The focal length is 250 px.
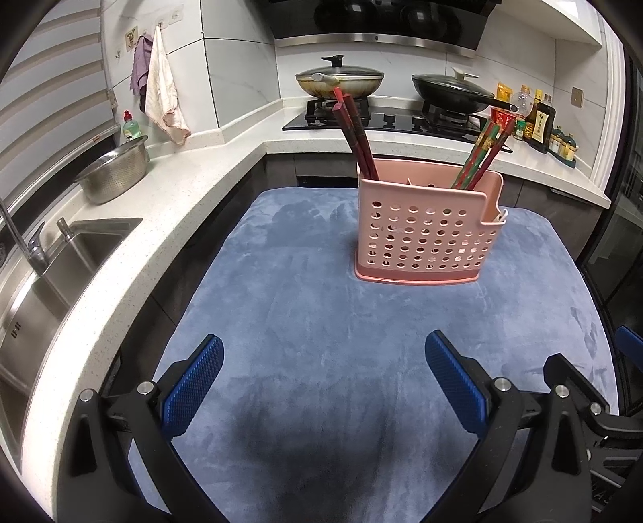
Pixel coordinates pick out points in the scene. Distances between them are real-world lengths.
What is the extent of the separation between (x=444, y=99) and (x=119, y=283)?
98.5 cm

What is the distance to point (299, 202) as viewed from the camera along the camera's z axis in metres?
0.471

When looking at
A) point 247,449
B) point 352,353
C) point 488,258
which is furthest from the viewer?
point 488,258

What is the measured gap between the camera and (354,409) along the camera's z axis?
21.3 centimetres

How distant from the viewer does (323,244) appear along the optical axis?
0.383 meters

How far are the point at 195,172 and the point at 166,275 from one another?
11.41 inches

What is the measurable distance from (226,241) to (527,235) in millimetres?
582

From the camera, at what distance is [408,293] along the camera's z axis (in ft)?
1.009

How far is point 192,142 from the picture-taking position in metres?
0.646

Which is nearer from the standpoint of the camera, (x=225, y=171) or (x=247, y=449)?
(x=247, y=449)

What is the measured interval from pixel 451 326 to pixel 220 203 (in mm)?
469

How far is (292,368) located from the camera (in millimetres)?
250

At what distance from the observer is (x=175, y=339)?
0.906 feet

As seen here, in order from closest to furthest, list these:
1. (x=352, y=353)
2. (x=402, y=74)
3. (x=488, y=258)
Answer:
(x=352, y=353) < (x=488, y=258) < (x=402, y=74)

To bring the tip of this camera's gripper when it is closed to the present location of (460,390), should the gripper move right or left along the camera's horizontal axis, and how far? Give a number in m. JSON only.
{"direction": "right", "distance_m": 0.051}

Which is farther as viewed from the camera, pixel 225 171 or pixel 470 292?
pixel 225 171

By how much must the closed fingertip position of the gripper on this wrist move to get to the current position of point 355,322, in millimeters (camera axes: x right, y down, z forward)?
(40, 38, 154)

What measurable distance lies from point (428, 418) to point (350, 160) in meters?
0.626

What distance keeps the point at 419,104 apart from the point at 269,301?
111.1 centimetres

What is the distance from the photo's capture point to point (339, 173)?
679 millimetres

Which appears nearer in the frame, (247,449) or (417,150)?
(247,449)

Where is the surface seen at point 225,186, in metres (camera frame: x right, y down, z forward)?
(-0.204, -0.158, 0.480)

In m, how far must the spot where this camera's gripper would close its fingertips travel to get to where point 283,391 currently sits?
0.148

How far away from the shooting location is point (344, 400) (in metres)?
0.221

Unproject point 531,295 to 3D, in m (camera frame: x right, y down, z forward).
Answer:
(0.323, 0.052, 0.278)

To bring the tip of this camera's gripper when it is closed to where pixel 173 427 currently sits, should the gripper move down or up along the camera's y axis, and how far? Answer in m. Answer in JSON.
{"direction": "down", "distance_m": 0.020}

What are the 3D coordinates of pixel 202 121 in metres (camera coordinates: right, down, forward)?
(-0.366, -0.427, 0.604)
